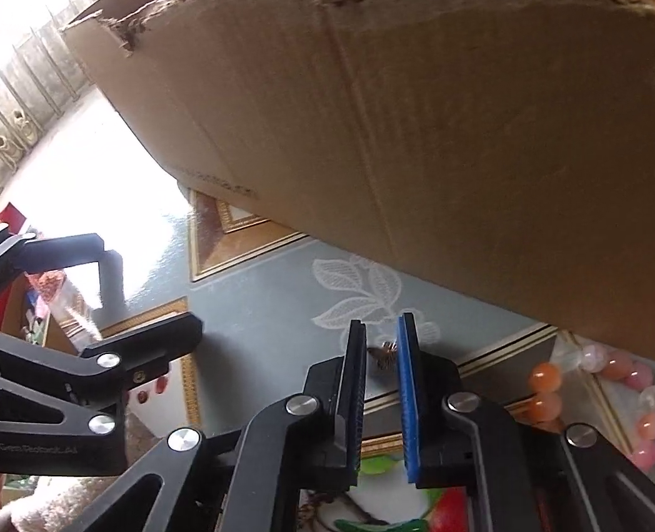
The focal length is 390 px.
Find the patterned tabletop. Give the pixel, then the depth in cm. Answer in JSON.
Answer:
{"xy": [282, 325], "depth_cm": 14.9}

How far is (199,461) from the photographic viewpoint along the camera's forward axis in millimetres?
68

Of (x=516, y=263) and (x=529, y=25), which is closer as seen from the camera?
(x=529, y=25)

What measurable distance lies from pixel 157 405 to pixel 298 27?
0.151 m

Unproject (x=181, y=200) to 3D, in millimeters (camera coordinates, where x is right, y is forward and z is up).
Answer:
(-84, 207, 36)

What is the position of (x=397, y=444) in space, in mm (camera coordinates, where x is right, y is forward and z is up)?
(21, 114, -59)

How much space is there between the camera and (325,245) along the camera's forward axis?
16.2cm

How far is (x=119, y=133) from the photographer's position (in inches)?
11.12

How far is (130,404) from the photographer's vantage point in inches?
6.00

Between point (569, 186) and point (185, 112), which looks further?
point (185, 112)

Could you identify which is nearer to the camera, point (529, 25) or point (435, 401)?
point (529, 25)

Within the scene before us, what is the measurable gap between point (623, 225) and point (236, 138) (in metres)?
0.114

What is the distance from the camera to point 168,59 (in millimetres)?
98

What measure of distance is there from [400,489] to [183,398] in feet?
0.303

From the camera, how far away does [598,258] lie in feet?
0.240

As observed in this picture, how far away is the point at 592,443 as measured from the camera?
5.8 cm

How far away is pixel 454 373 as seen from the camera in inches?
3.64

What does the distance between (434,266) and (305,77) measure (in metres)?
0.076

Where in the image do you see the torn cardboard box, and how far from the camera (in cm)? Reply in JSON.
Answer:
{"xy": [507, 175], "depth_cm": 6.9}
